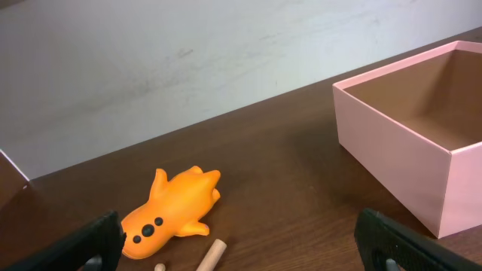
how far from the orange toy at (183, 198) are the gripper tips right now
Approximately 23.1 centimetres

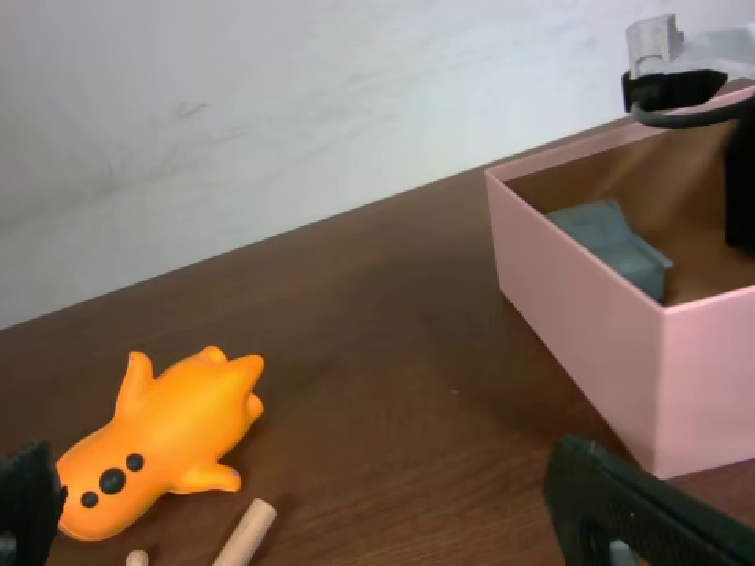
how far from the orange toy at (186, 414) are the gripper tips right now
Approximately 23.1 centimetres

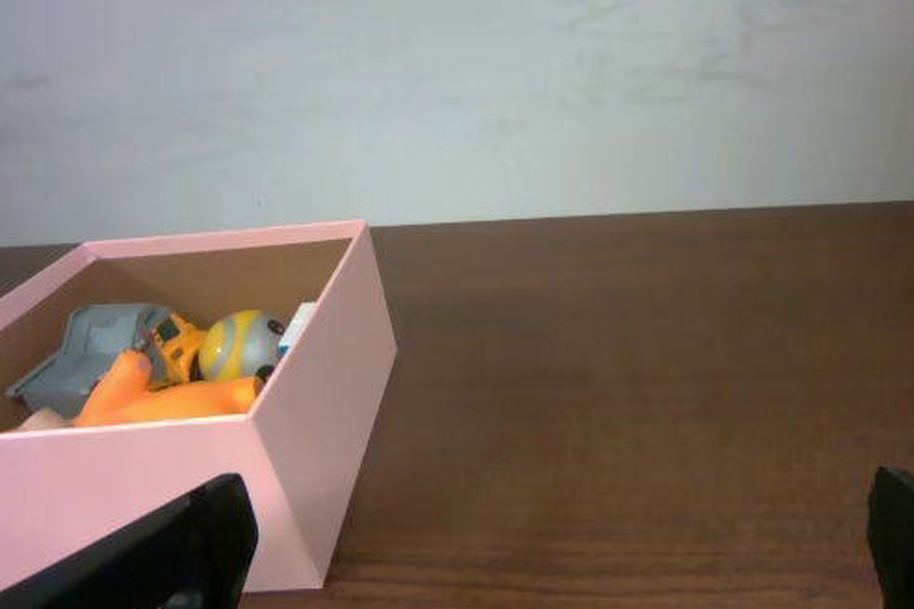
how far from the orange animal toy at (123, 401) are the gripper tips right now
Approximately 28.0 centimetres

